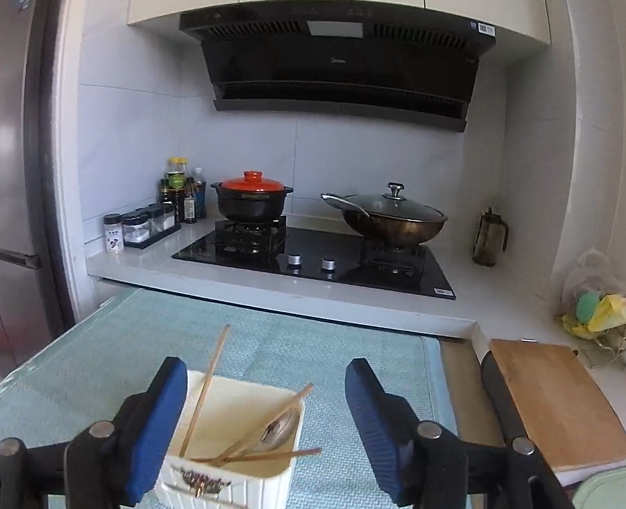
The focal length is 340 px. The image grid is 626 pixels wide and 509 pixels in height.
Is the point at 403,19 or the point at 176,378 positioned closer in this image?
the point at 176,378

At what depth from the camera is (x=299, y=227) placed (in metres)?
1.269

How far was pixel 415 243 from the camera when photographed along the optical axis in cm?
89.6

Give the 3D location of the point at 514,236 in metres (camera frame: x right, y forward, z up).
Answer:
(0.666, 0.970, 0.068)

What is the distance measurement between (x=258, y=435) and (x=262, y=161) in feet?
3.527

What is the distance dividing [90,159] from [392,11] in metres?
0.919

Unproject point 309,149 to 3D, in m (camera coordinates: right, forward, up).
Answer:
(-0.005, 1.210, 0.386)

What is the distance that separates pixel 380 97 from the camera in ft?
3.347

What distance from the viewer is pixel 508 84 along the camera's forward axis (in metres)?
0.990

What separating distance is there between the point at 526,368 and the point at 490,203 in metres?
0.814

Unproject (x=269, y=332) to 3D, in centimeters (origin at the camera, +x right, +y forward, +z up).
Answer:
(-8.9, 68.9, -16.2)

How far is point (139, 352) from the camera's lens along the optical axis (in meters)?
0.565

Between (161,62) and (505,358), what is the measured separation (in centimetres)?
135.7

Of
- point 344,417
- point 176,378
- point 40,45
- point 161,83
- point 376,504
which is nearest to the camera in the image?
point 176,378

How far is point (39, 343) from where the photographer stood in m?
0.901

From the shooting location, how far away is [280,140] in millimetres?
1214

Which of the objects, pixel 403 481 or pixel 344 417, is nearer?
pixel 403 481

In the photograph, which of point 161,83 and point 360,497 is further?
point 161,83

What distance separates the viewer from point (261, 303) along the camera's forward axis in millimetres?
759

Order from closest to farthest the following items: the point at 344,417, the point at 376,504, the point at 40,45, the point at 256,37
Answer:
the point at 376,504
the point at 344,417
the point at 40,45
the point at 256,37

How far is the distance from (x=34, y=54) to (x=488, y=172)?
151.6 cm

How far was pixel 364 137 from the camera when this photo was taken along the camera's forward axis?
3.830 feet

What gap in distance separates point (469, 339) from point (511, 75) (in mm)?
947
